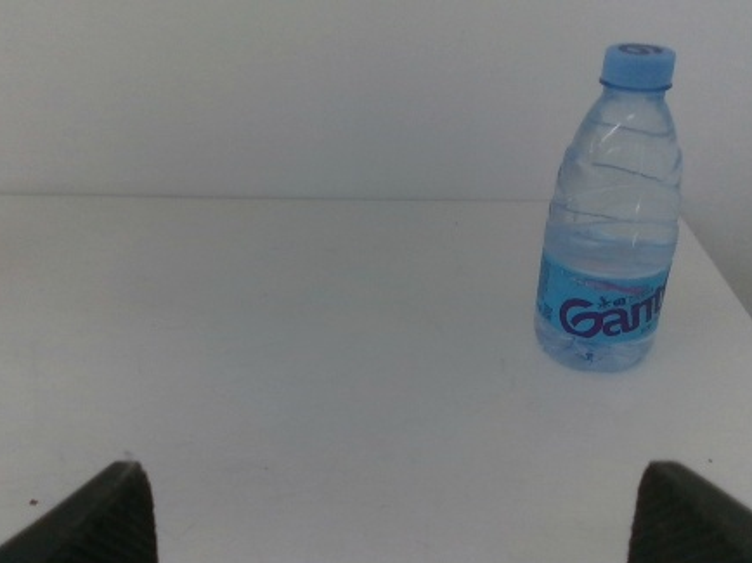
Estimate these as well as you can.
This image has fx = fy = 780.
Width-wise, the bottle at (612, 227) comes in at 62 mm.
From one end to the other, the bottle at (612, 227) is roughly 166 mm.
